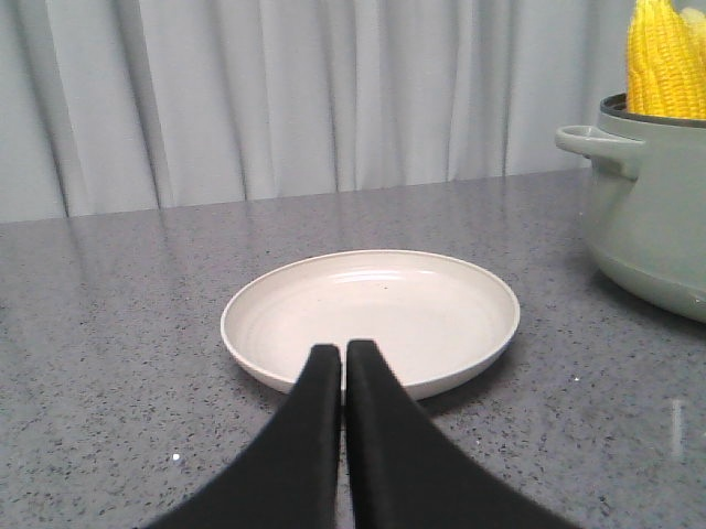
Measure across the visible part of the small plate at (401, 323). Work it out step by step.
Actual size ≈ 19.1 cm
Opposite edges: (223, 315), (515, 329)
Size in pixels = √((515 - 223)² + (329 - 315)²) = 292 px
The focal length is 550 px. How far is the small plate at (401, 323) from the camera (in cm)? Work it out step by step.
Distance from the camera = focal length × actual size / size in pixels = 550 × 19.1 / 292 = 36.0 cm
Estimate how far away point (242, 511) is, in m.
0.061
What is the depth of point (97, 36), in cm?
68.1
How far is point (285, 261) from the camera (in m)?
0.537
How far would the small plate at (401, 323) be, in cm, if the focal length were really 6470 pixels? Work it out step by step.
Distance from the camera = focal length × actual size / size in pixels = 6470 × 19.1 / 292 = 423.2 cm
